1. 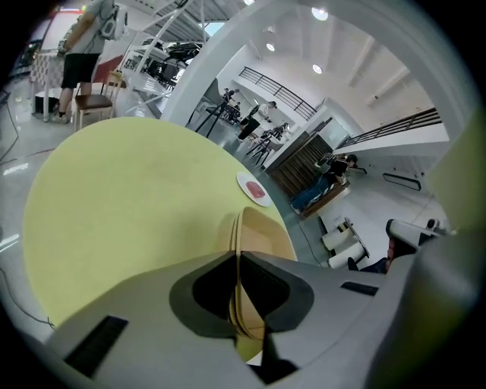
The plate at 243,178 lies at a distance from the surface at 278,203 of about 1607 millimeters.
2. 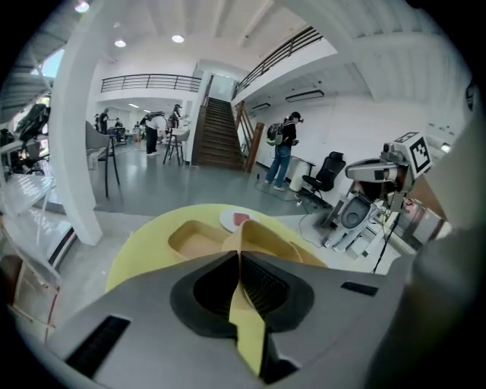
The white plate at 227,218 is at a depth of 398 millimeters.
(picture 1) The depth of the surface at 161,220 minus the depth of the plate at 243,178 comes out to -238 millimeters.
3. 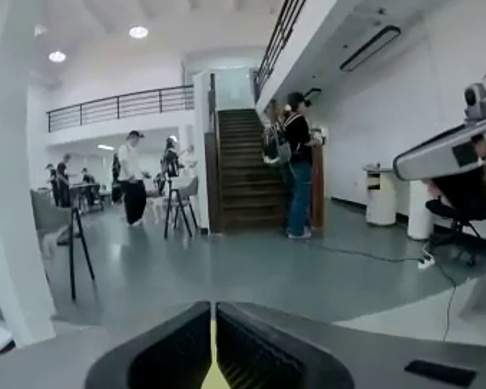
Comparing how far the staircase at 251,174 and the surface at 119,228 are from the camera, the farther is the staircase at 251,174.
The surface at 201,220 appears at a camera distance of 2727 millimeters.
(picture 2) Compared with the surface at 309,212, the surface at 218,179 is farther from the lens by 344 millimeters.
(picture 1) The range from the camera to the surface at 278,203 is 1849 millimeters.
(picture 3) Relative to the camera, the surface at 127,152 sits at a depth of 3114 millimeters.
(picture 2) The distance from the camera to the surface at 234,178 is 2293 millimeters.
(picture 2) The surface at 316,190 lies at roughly 2307 millimeters from the camera.
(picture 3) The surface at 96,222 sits 3651 millimeters from the camera.
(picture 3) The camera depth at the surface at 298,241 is 2323 millimeters.
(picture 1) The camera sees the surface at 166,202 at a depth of 157 millimeters.
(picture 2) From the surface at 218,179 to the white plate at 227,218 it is 1718 millimeters.
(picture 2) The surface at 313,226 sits 1798 millimeters from the camera.
